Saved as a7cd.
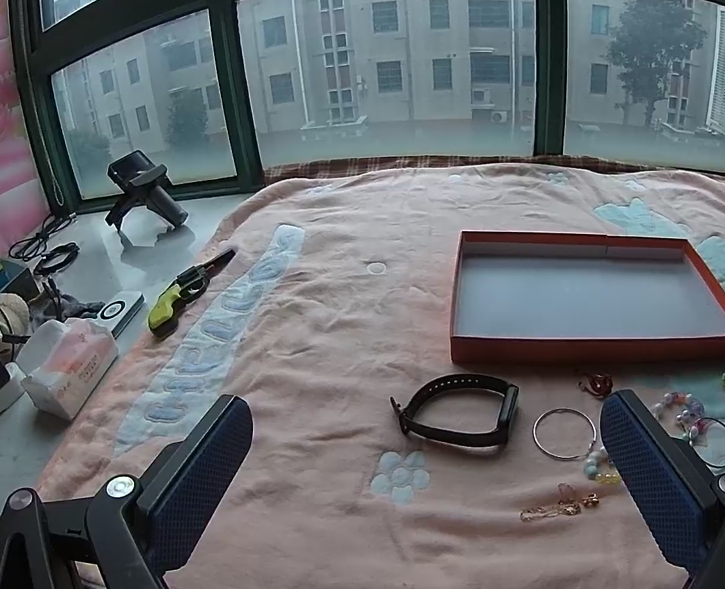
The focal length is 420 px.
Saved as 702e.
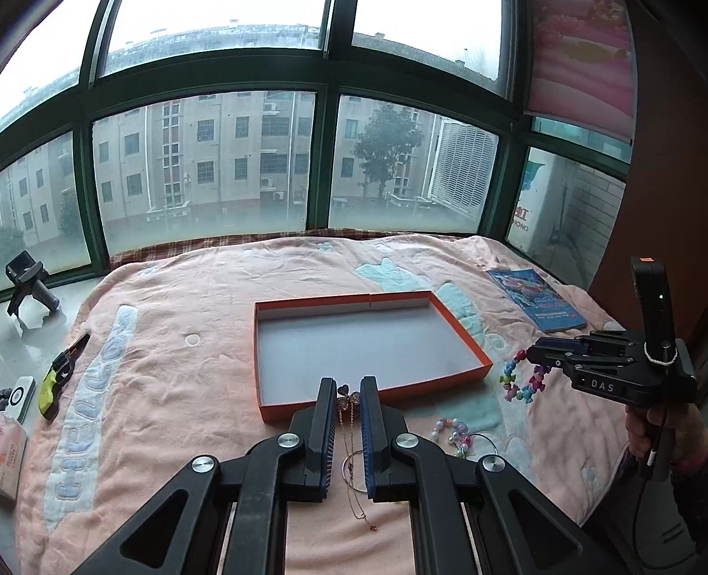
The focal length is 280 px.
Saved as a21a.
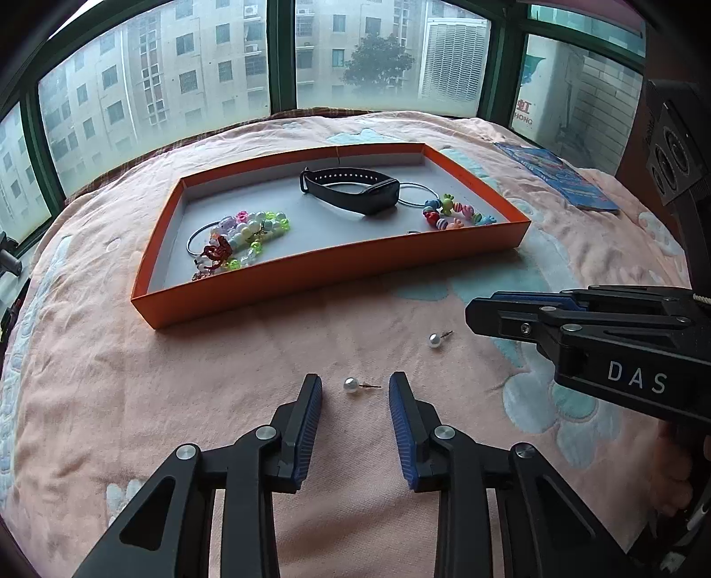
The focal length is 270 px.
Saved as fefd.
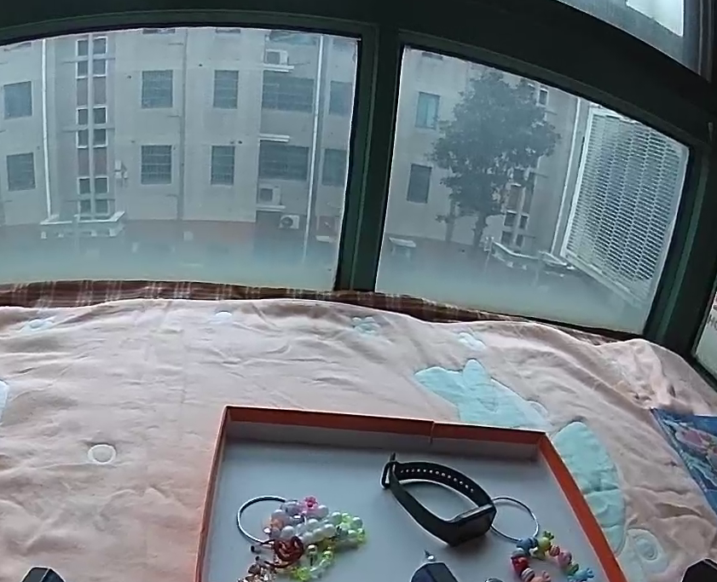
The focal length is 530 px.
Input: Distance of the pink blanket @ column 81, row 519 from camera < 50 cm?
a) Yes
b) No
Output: a
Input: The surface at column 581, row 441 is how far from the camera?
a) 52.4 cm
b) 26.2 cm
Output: a
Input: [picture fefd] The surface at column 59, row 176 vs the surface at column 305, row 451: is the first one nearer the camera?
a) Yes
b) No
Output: b
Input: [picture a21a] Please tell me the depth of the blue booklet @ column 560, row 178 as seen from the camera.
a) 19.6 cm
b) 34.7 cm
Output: b
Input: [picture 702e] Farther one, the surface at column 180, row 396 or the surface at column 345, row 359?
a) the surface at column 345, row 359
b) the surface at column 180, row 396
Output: a
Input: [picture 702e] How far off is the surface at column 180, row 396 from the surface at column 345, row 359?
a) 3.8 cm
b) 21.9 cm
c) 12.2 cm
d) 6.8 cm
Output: b
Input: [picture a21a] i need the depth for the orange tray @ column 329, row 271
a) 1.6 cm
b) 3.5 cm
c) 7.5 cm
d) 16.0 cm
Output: d
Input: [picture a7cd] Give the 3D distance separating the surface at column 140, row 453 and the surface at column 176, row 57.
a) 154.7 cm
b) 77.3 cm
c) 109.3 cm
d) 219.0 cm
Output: b
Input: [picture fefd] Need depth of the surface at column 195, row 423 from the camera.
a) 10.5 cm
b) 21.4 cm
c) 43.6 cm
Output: c
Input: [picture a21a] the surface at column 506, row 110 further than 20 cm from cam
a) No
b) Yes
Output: b
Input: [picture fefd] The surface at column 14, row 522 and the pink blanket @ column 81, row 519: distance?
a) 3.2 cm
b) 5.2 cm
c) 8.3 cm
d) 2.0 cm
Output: b
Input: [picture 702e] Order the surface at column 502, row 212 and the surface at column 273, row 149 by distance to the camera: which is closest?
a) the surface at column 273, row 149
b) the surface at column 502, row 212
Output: a
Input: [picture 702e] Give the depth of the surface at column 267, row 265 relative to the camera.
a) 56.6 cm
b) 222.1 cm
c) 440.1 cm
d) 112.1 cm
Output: a
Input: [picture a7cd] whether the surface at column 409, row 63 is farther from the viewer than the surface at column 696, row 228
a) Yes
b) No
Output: a
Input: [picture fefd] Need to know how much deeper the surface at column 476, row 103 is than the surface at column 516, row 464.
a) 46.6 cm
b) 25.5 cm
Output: b
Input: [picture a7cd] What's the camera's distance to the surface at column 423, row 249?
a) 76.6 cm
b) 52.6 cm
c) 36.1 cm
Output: b
